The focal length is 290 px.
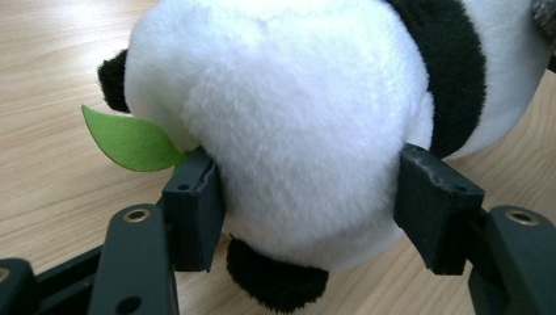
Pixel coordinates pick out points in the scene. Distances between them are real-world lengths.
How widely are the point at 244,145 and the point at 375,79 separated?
5.0 cm

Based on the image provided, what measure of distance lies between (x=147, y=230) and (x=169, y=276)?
0.015 m

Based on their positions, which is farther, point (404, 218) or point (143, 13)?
point (143, 13)

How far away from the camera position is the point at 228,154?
9.1 cm

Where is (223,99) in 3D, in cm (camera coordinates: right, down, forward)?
(-1.8, -1.9, 9.5)

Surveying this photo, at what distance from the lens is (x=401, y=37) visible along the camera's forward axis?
107 millimetres

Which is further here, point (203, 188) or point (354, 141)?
point (354, 141)

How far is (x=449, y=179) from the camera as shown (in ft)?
0.236

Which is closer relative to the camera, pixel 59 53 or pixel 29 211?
pixel 29 211

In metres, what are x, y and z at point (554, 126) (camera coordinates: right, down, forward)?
(0.287, -0.032, 0.294)

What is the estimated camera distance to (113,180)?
6.17 inches

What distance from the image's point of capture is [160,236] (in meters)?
0.062

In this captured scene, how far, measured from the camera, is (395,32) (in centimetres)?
10.6

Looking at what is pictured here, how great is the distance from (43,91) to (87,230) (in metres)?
0.111

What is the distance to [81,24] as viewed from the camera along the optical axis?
0.781 feet

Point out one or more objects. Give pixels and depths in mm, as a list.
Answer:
- panda (289,125): 91 mm
- tabletop (53,59): 205 mm

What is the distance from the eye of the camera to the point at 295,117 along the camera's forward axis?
0.091 metres

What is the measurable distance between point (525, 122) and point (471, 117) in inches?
8.94
